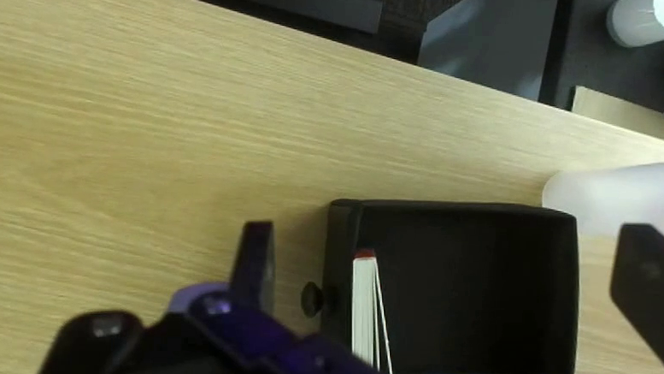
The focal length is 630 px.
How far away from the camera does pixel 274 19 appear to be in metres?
1.252

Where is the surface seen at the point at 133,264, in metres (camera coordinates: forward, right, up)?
(0.425, -0.134, -0.052)

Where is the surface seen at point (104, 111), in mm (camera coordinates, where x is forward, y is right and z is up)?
(419, -152, 51)

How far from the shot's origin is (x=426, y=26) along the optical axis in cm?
134.0

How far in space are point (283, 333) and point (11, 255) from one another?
0.357 metres

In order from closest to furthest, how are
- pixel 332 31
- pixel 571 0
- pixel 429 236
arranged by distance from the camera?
pixel 429 236
pixel 571 0
pixel 332 31

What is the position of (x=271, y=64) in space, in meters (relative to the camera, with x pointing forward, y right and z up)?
(0.451, -0.044, 0.089)

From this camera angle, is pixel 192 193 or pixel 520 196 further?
pixel 520 196

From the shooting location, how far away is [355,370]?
0.091 metres

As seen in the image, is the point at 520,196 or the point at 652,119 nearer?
the point at 520,196

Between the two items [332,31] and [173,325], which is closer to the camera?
[173,325]

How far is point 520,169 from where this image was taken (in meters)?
0.503

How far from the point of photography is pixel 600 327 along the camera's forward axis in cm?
52.2

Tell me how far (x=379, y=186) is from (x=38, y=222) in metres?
0.235

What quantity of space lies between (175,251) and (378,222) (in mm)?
147

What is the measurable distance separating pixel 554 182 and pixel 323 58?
0.209 metres

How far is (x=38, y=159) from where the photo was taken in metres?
0.408

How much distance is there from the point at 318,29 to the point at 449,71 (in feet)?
0.993

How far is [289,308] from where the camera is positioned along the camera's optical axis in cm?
45.3

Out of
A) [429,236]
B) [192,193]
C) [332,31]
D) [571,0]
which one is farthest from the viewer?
[332,31]

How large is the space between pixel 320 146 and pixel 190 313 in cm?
35.0

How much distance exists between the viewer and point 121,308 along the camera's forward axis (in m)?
0.423

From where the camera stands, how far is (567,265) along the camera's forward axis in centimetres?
44.6
